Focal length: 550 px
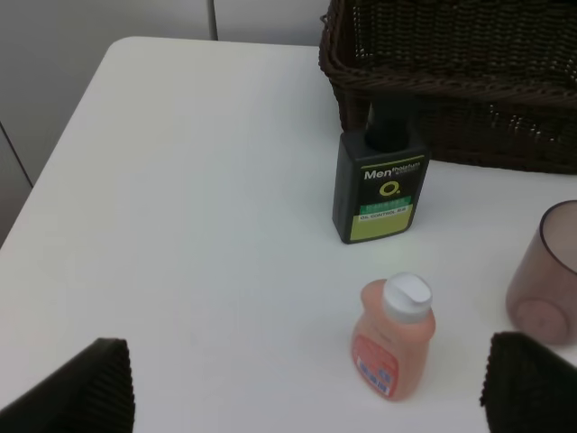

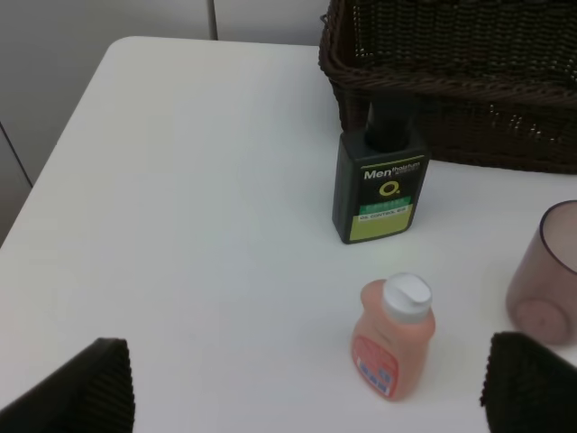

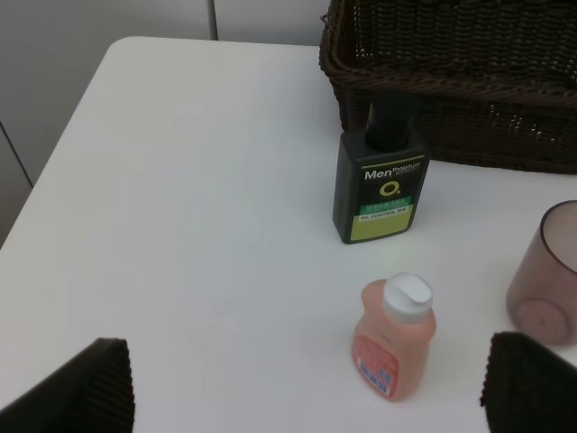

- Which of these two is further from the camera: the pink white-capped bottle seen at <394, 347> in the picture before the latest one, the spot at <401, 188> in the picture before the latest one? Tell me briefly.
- The spot at <401, 188> in the picture before the latest one, I'd say.
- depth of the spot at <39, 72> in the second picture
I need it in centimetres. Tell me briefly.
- 86.5 cm or so.
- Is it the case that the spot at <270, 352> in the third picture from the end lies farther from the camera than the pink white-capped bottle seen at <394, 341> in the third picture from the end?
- Yes.
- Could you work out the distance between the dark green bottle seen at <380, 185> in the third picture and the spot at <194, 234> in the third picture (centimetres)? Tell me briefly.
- It's about 19.0 cm.
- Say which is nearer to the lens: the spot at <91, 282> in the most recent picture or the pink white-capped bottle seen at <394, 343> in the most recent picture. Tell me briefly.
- The pink white-capped bottle seen at <394, 343> in the most recent picture, it seems.
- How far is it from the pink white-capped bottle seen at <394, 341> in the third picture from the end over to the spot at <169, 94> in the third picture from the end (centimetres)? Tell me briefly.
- approx 44.0 cm
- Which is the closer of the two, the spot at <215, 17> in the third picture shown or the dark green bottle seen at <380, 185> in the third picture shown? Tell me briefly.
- The dark green bottle seen at <380, 185> in the third picture shown is nearer.
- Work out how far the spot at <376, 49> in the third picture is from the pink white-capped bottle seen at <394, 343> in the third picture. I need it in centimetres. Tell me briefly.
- It's about 46.3 cm.
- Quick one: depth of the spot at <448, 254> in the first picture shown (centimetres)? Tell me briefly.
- It's about 52.2 cm away.
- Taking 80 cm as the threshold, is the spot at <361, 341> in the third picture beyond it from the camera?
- No.
